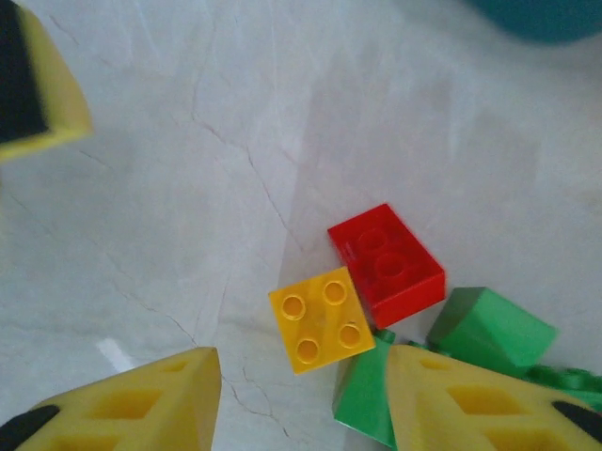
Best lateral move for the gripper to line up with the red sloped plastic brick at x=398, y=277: right.
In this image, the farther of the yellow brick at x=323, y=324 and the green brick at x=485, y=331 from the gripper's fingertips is the green brick.
